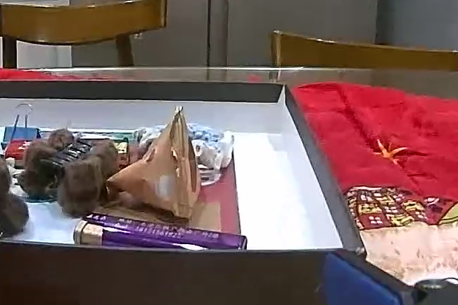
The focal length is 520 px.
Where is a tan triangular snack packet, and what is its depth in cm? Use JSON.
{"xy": [163, 180], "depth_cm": 27.4}
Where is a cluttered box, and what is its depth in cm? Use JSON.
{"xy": [140, 206], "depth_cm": 29.0}
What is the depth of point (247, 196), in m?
0.303
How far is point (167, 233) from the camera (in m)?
0.245
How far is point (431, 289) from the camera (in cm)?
8.4
